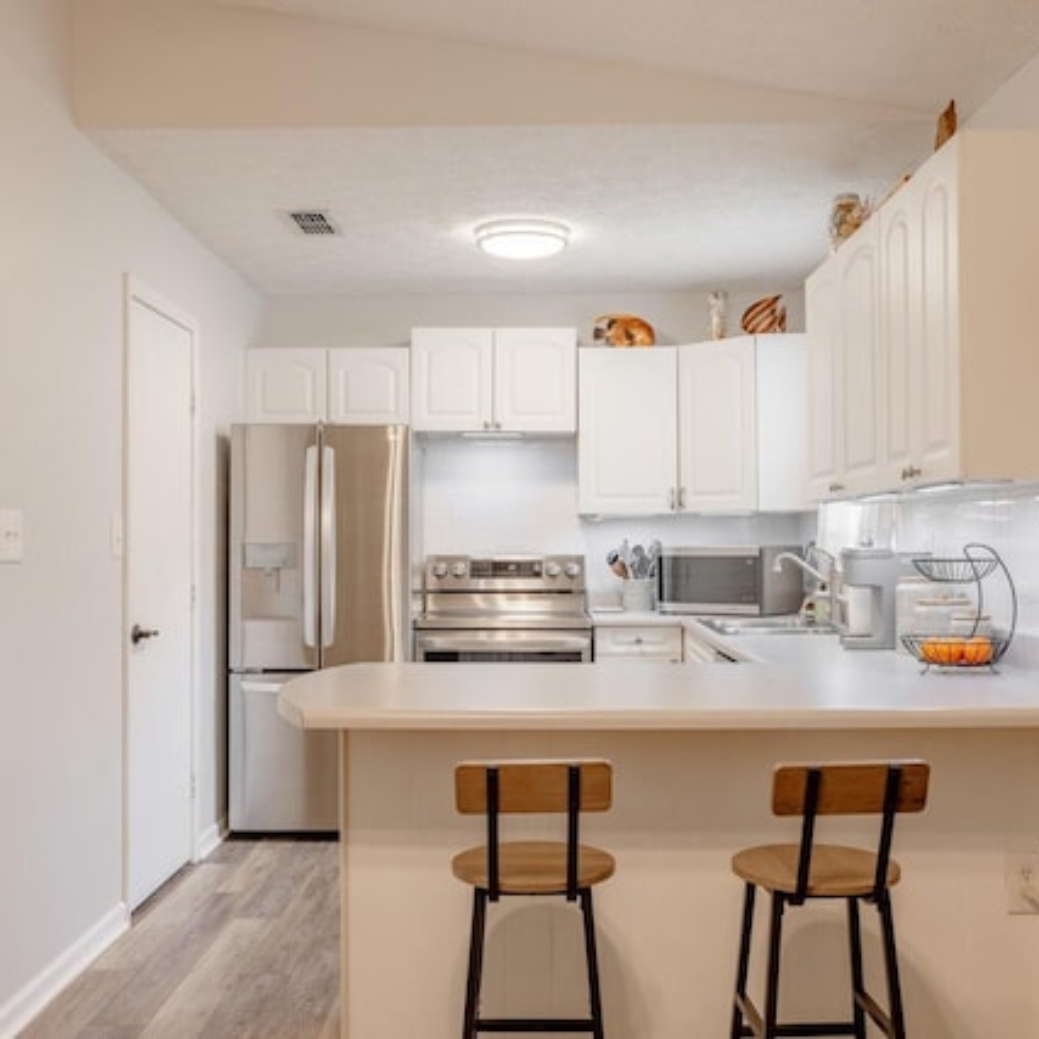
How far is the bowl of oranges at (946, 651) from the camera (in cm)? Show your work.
Endpoints: (906, 650), (1001, 650)
Actual size ~ 25.6 cm
Size in the image = 1001 - 906 = 95 px
Focal length ~ 980 px
Depth = focal length * actual size / size in the image = 980 * 25.6 / 95 = 264.1 cm
